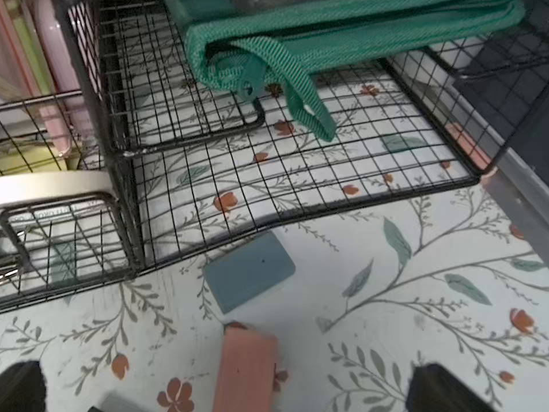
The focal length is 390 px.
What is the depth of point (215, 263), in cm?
20.8
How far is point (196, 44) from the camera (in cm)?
14.3
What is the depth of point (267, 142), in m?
0.269
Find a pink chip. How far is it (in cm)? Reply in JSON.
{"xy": [244, 399], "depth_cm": 16.5}
